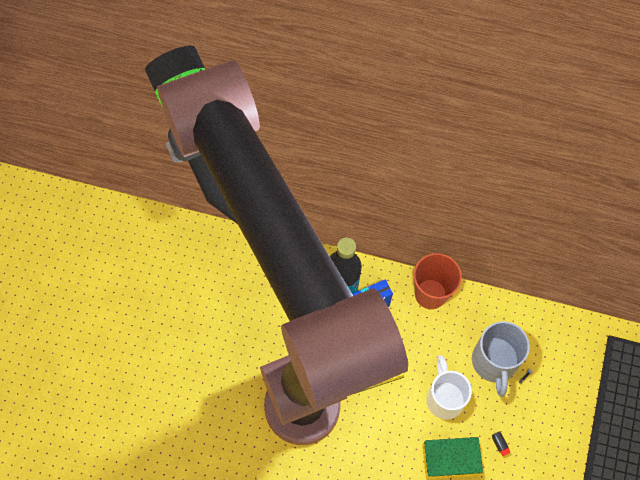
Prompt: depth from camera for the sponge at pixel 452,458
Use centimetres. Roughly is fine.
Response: 179 cm

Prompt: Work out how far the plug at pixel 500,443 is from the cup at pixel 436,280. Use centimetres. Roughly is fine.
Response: 31 cm

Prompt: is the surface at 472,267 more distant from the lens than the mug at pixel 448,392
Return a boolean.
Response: True

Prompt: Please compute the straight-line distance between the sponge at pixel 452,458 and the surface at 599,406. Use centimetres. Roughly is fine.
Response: 28 cm

